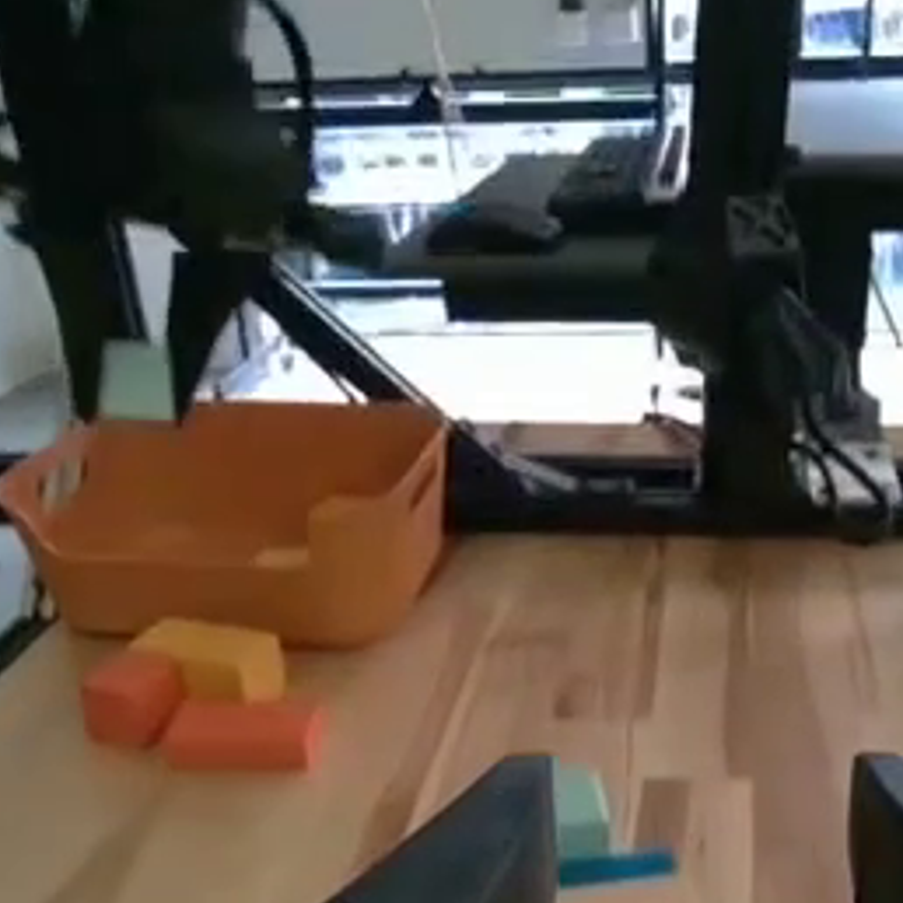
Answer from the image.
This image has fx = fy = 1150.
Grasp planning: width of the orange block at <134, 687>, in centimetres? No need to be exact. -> About 4 cm.
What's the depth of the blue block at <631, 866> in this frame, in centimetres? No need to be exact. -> About 38 cm.
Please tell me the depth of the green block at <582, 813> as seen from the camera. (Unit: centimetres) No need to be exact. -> About 39 cm.
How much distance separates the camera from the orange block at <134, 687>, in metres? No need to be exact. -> About 0.48 m.
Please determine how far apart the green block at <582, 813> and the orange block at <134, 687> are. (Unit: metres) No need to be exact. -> About 0.21 m.
